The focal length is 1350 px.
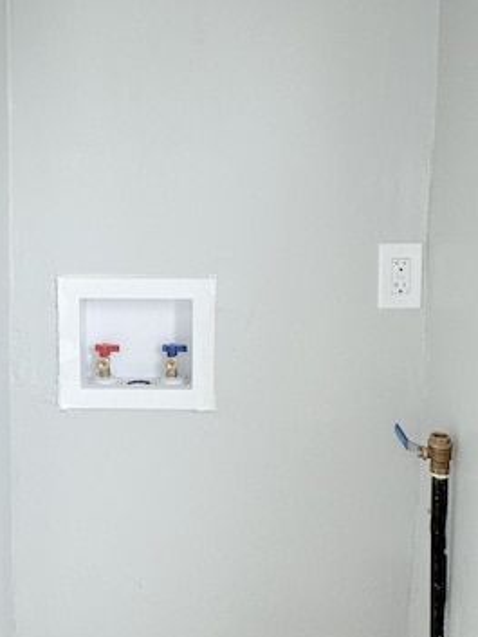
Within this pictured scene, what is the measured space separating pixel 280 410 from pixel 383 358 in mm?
200

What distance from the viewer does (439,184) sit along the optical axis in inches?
89.6

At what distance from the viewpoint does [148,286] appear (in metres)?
2.35

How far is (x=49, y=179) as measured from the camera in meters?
2.32

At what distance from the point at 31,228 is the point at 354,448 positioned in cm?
68

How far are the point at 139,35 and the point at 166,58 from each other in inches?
2.3

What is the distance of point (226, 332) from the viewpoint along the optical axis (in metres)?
2.37

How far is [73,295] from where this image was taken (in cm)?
234

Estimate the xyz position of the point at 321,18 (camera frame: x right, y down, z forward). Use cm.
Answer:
(14, -49, 230)

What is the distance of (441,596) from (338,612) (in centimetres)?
36

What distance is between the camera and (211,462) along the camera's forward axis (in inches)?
94.6

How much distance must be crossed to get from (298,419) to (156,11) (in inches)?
29.0

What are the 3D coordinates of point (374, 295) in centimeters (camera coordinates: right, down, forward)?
(23, -4, 237)

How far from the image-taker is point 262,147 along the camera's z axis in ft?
7.64

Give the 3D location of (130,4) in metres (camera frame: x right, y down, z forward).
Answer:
(-0.18, -0.52, 2.29)

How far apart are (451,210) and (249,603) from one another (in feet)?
2.62

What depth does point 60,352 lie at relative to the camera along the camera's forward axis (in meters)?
2.36

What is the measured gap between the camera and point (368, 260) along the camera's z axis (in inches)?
92.9
